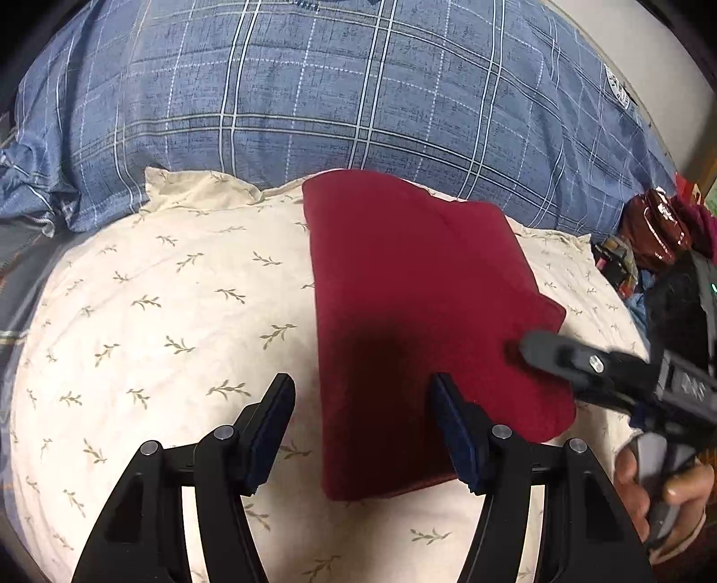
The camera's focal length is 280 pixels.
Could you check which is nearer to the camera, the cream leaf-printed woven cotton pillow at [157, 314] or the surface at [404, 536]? The surface at [404, 536]
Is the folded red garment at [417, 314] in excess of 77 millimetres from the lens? Yes
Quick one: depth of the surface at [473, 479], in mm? 62 millimetres
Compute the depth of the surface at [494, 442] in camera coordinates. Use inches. 2.7 inches
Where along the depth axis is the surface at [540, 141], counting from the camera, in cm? 28.3 centimetres
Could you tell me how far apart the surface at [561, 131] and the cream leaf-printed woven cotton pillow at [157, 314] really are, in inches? 20.8 inches
